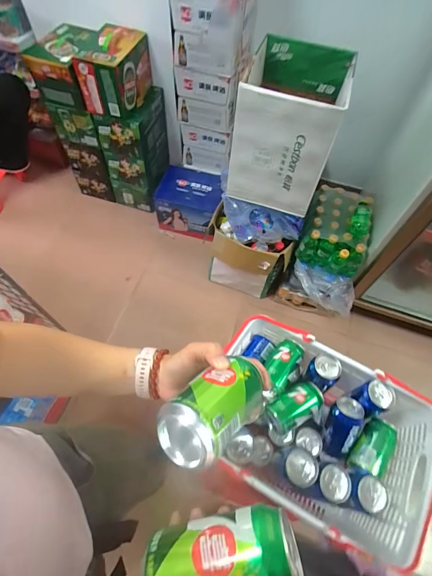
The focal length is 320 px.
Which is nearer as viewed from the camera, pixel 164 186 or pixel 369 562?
pixel 369 562

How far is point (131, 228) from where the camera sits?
1862mm

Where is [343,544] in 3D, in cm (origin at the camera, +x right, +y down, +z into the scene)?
(20.5, 41.4, 51.3)

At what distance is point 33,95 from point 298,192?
1.482 meters

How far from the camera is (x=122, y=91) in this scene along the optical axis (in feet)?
3.945

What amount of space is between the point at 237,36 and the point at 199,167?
607 mm

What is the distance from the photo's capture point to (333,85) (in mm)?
1013

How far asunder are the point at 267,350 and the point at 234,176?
1.938 ft

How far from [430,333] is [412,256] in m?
0.405

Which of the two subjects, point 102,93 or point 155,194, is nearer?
point 102,93

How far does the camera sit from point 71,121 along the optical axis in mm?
1447

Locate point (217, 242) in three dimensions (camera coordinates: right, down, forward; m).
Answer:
(0.007, -0.185, 1.300)

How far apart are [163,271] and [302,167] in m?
0.937

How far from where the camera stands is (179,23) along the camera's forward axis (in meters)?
1.061

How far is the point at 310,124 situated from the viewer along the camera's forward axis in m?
0.813

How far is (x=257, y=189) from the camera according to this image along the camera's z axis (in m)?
1.038

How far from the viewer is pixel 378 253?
1.135 m

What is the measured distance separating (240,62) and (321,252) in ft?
2.612

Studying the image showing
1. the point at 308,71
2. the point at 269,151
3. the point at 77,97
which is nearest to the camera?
the point at 269,151

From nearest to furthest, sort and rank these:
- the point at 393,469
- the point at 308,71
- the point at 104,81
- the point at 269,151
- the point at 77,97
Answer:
the point at 393,469, the point at 269,151, the point at 308,71, the point at 104,81, the point at 77,97

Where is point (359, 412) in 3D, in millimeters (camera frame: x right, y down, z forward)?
(287, 249, 638)

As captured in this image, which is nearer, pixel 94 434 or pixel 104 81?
pixel 94 434

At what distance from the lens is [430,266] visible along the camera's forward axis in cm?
124.8
